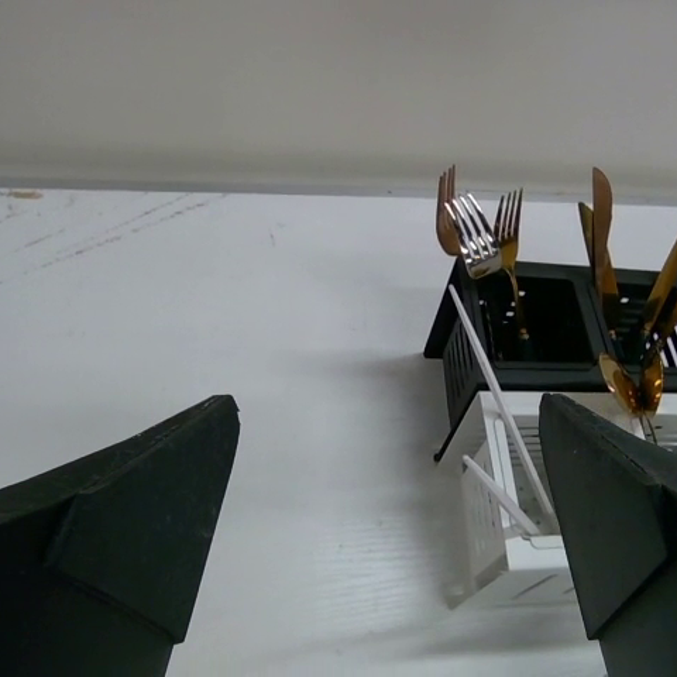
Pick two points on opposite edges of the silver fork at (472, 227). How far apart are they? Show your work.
Actual size ≈ 5.7 cm
Endpoints: (461, 194), (489, 275)
Size in pixels = √((489 − 461)² + (275 − 194)²) = 86 px
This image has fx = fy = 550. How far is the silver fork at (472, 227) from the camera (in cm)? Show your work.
Distance = focal length × actual size ÷ size in pixels = 550 × 5.7 ÷ 86 = 36.5 cm
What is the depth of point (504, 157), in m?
0.65
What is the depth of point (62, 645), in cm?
7.6
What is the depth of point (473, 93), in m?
0.57
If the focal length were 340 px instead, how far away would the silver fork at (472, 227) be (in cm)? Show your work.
Distance = focal length × actual size ÷ size in pixels = 340 × 5.7 ÷ 86 = 22.5 cm
